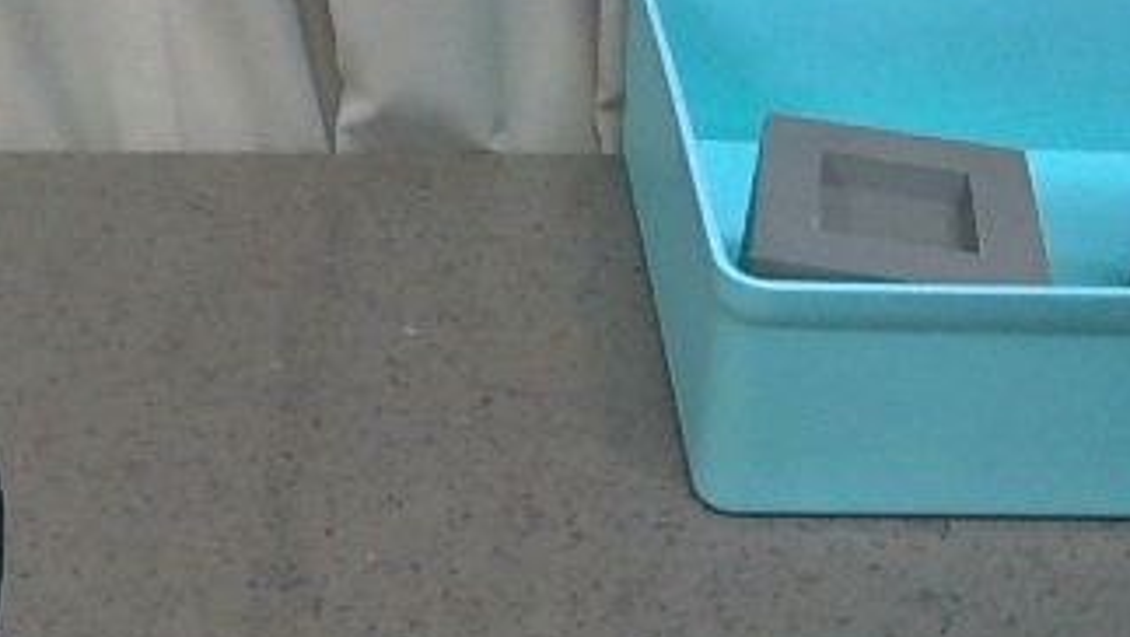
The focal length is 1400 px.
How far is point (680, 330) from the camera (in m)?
0.47
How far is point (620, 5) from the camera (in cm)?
59.0
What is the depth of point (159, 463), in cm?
46.6
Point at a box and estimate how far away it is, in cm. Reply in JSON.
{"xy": [900, 365], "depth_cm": 40.3}
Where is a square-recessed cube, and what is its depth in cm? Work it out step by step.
Position in the image: (851, 201)
Endpoints: (755, 197), (1034, 203)
Size in the image = √((1034 − 755)² + (203 − 197)²) = 279 px
Actual size ≈ 9.3 cm
Distance = focal length × actual size ÷ size in the image = 1400 × 9.3 ÷ 279 = 46.7 cm
